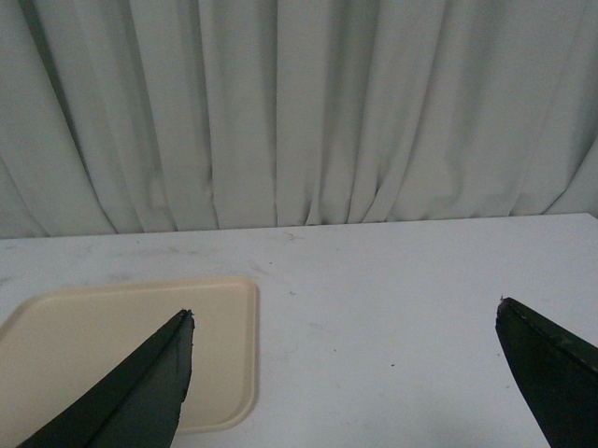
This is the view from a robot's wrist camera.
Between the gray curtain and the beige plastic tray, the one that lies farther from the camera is the gray curtain.
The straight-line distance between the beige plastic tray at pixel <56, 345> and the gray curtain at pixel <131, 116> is 0.307 m.
